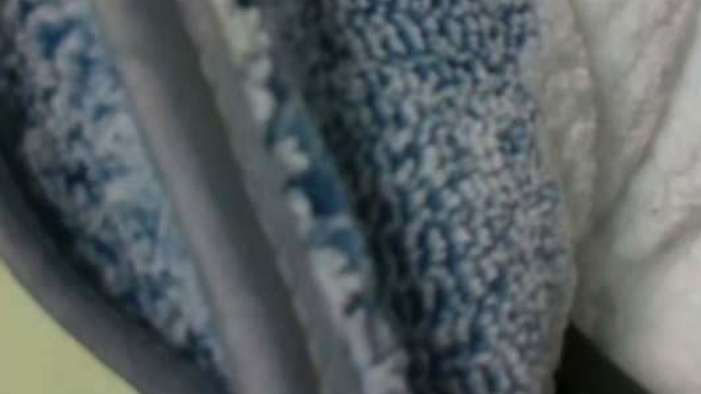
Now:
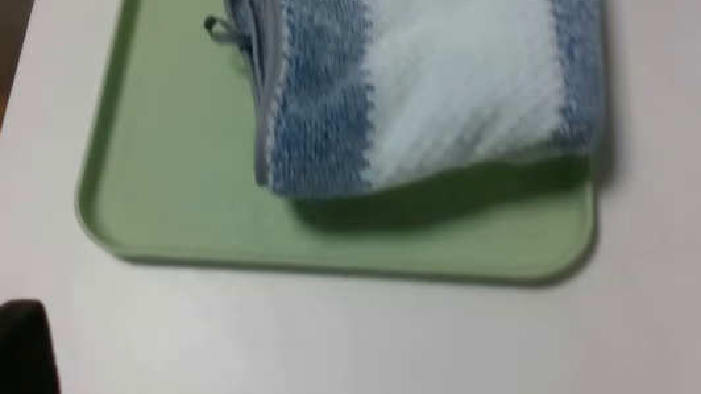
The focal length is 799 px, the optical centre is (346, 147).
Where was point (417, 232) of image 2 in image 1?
out of view
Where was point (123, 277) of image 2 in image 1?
out of view
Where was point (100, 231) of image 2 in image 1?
out of view
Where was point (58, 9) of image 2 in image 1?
out of view
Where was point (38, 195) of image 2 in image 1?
out of view
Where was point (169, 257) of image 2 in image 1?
out of view
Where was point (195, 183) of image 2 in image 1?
out of view
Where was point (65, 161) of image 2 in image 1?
out of view
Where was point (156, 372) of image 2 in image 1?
out of view
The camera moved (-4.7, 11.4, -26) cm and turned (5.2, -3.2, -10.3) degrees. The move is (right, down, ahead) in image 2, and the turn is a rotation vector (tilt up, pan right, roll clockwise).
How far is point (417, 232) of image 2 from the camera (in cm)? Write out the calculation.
In image 1: out of view, so can't triangulate
Depth by eye ≈ 41.8 cm
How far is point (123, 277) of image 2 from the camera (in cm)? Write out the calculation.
In image 1: out of view, so can't triangulate
Depth by eye ≈ 43.4 cm
